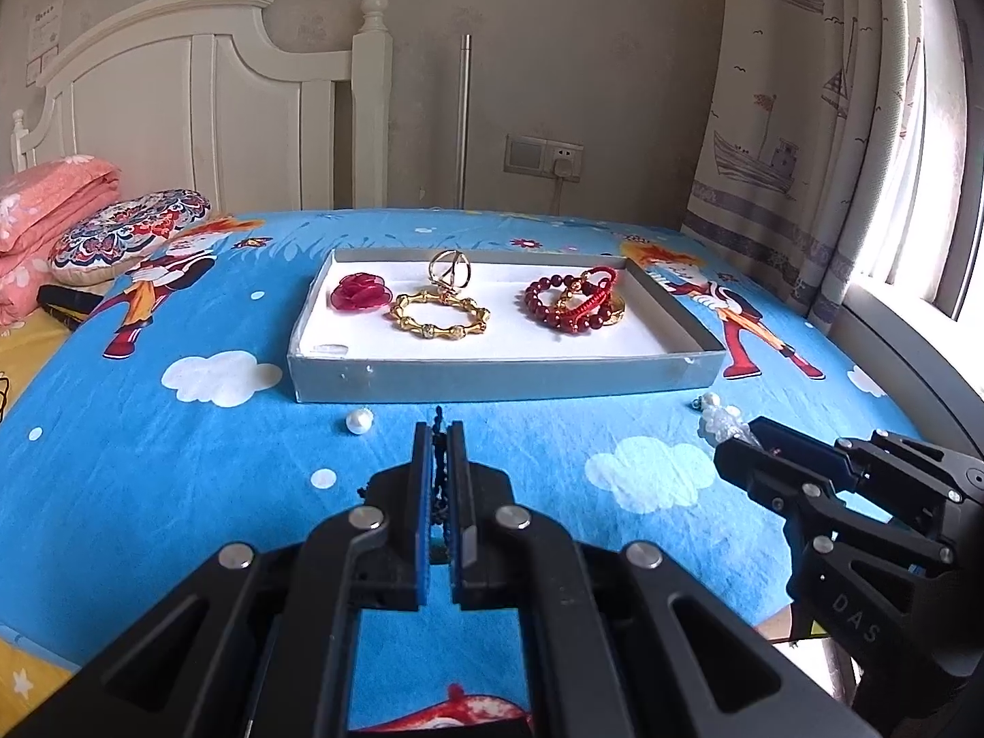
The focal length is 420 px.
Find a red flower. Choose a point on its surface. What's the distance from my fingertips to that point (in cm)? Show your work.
Where the fingertips would meet: at (439, 443), depth: about 13.1 cm
Red flower: at (360, 293), depth: about 31.7 cm
Forward = object depth - fingertip depth = 31.7 - 13.1 = 18.6 cm
Right of the fingertips: about -6.1 cm
Down from the fingertips: about -6.6 cm
Straight-line distance = sqrt(forward^2 + right^2 + down^2) = sqrt(18.6^2 + (-6.1)^2 + (-6.6)^2) = 20.7 cm
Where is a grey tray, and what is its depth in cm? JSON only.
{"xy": [510, 379], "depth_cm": 23.8}
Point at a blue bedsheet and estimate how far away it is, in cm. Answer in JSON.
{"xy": [169, 464], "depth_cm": 18.4}
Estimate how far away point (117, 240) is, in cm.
55.7
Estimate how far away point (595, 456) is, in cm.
21.1
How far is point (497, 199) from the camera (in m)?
0.92
